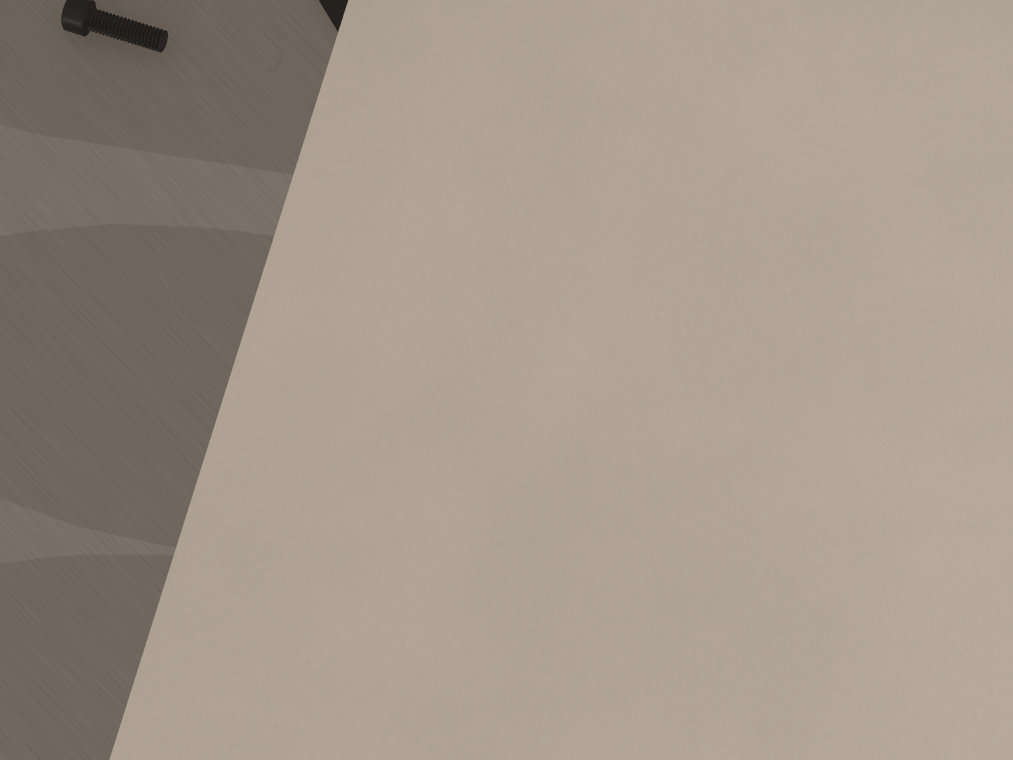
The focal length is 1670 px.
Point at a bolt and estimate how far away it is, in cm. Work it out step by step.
Position in the image: (110, 25)
Endpoints: (62, 12), (167, 34)
Size in pixels = sqrt((167 - 62)^2 + (34 - 12)^2) = 107 px
Physical size ≈ 2.7 cm
Depth = focal length * physical size / size in pixels = 1670 * 2.7 / 107 = 42.1 cm
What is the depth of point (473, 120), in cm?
25.3
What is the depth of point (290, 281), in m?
0.251
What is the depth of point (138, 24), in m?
0.419
